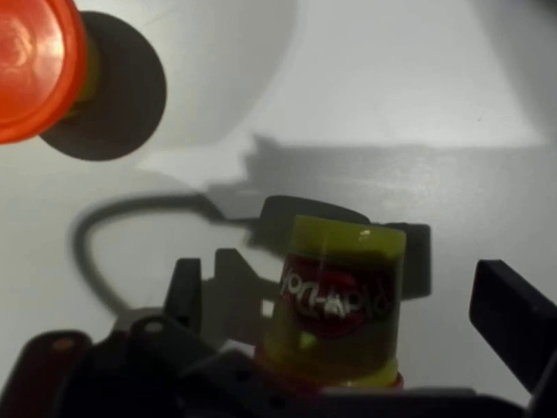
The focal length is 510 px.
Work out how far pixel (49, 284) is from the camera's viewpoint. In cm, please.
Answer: 18.8 cm
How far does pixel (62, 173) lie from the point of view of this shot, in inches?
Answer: 7.2 in
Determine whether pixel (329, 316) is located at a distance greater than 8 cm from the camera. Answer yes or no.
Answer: Yes
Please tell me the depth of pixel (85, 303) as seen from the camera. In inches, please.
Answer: 7.5 in
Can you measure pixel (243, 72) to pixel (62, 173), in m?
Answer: 0.076 m
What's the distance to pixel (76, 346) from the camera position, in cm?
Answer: 10.3 cm
